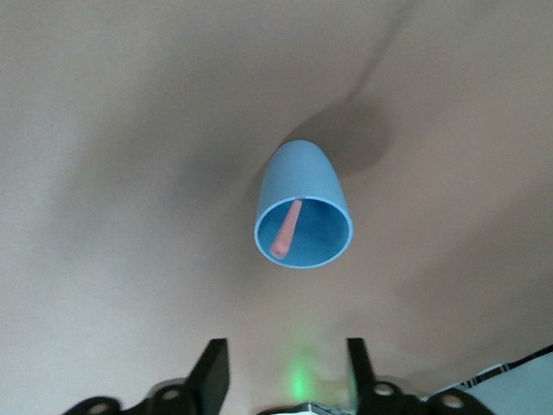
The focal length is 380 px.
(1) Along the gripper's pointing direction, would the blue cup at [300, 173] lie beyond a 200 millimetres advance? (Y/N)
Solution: N.
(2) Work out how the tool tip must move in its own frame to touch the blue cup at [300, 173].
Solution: 3 millimetres right / 79 millimetres up / 141 millimetres forward.
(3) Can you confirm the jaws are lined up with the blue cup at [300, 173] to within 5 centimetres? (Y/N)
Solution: N.
